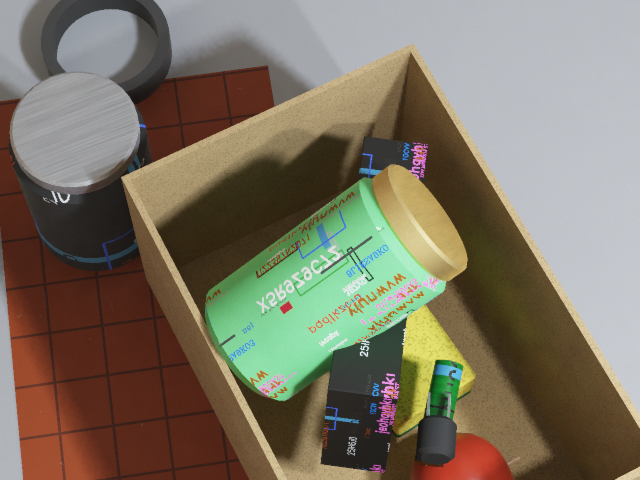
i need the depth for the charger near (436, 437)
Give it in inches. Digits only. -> 40.6
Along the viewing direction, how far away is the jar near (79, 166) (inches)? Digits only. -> 41.7
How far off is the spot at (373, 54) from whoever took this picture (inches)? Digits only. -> 49.3
